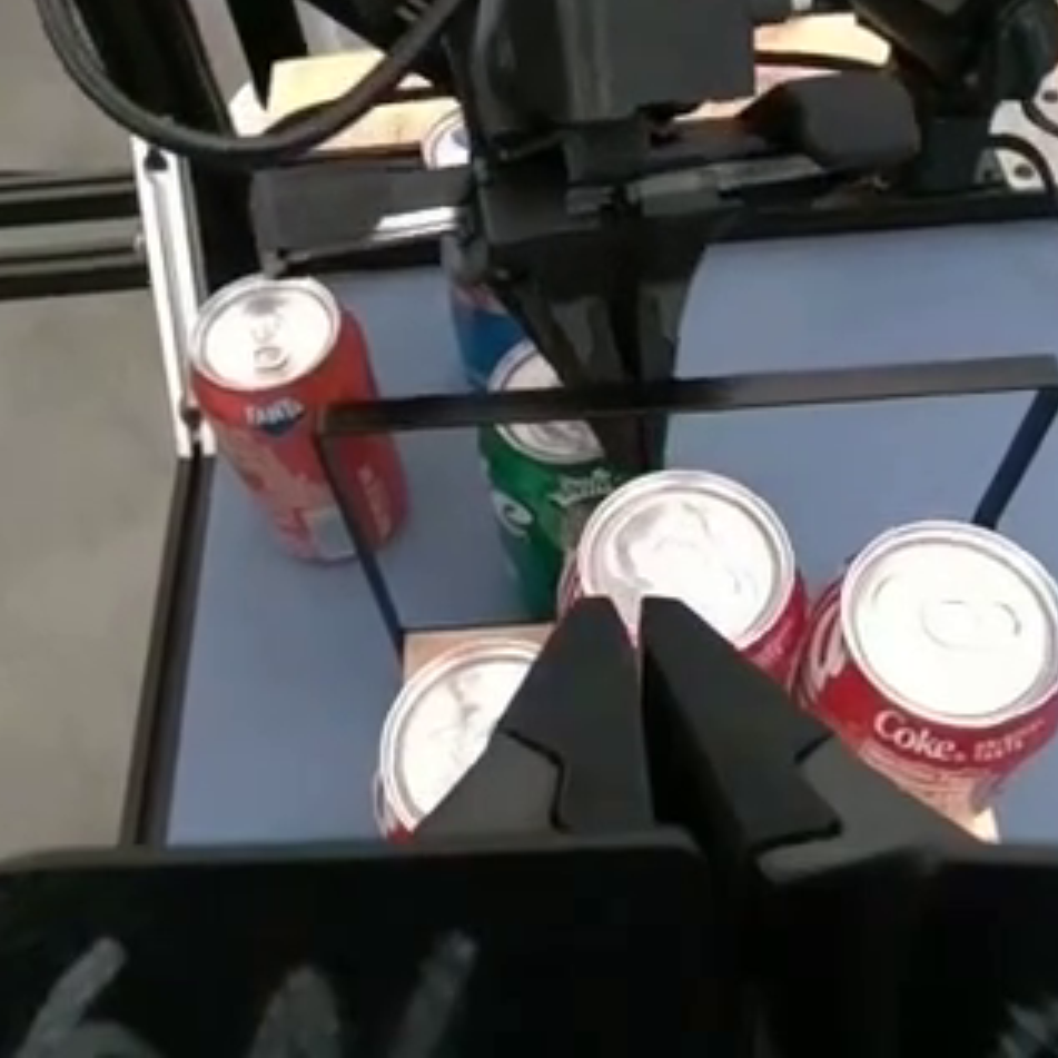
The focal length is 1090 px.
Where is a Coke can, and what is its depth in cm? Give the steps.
Location: (679, 539)
Endpoints: (588, 521), (807, 601)
Size in the image = √((807 - 588)² + (601 - 521)²) = 233 px
Actual size ≈ 5.9 cm
Depth = focal length · actual size / size in the image = 1090 · 5.9 / 233 = 27.6 cm
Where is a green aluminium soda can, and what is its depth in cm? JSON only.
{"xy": [545, 468], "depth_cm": 34.9}
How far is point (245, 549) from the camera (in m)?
0.470
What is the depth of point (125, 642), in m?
1.306
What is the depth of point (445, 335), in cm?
53.1
